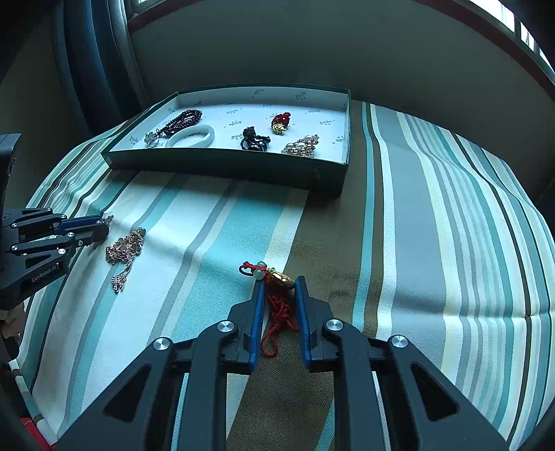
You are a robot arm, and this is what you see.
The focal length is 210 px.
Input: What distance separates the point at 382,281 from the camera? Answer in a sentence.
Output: Measured from the camera, the point at 382,281 is 12.8 centimetres away.
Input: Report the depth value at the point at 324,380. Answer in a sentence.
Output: Judging by eye, the point at 324,380 is 9.7 centimetres from the camera.
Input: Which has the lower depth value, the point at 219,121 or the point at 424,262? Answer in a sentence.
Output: Of the point at 219,121 and the point at 424,262, the one in front from the camera's view is the point at 424,262.
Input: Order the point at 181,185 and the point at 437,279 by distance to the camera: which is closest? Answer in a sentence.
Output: In the comparison between the point at 181,185 and the point at 437,279, the closer to the camera is the point at 437,279.
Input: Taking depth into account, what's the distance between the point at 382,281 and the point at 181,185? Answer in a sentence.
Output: The actual distance between the point at 382,281 and the point at 181,185 is close to 19.8 centimetres.
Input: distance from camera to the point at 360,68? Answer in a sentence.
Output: The picture puts the point at 360,68 at a depth of 45.2 centimetres.
